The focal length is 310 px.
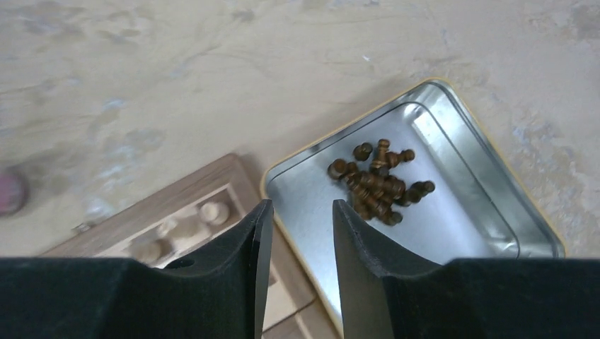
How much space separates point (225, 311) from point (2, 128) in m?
0.367

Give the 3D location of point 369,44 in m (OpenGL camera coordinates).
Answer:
(0.067, 0.136, -0.319)

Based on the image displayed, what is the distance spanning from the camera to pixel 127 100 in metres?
0.300

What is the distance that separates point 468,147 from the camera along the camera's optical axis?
275 millimetres

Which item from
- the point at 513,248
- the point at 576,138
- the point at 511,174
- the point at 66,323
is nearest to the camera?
the point at 66,323

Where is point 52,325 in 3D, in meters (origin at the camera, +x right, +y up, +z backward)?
(-0.025, -0.015, -0.030)

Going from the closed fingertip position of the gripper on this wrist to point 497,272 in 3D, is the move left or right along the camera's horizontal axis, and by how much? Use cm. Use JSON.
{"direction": "right", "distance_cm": 2.2}

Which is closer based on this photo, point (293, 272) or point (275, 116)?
point (293, 272)

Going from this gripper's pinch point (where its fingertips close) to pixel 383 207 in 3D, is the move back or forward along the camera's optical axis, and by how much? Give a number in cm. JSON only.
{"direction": "forward", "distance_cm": 11.7}

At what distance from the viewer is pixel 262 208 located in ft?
0.416

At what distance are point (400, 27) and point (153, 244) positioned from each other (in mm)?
319

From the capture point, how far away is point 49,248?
10.74 inches

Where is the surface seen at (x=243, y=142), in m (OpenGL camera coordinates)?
(-0.060, 0.031, -0.296)

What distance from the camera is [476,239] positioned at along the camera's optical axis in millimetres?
283

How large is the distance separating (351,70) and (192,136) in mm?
172

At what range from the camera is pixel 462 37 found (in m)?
0.325

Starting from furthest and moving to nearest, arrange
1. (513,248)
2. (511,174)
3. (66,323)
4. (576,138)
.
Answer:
(576,138) → (513,248) → (511,174) → (66,323)

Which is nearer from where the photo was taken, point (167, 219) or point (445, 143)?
point (167, 219)

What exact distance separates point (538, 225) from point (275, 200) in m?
0.217

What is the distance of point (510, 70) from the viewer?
0.320m

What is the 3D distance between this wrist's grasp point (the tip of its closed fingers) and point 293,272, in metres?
0.121

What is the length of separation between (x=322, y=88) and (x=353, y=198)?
0.115 metres

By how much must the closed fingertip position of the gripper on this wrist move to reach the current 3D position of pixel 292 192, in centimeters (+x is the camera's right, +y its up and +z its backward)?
(-1.1, -0.1, -13.7)

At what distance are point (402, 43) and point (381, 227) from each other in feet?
0.634

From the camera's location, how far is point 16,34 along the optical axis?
0.308 m

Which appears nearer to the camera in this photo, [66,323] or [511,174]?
[66,323]

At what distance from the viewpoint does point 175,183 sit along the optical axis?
0.860 ft
